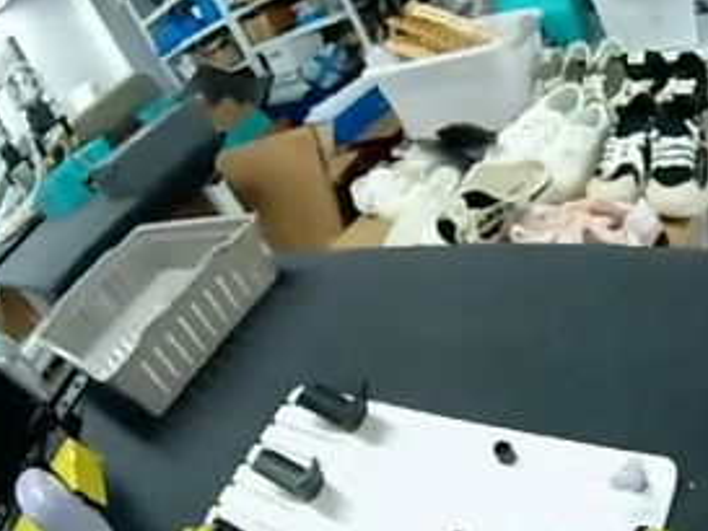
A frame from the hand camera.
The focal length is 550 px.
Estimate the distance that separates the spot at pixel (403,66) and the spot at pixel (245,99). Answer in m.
3.03
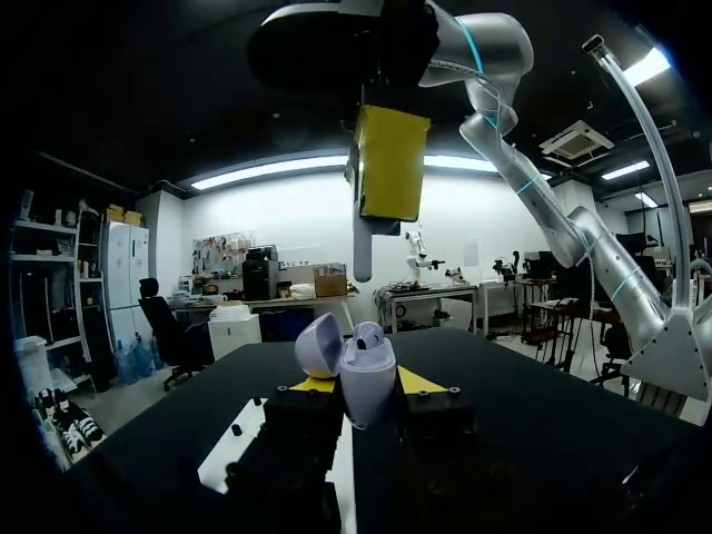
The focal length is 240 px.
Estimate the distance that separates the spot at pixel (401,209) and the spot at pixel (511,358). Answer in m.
0.46
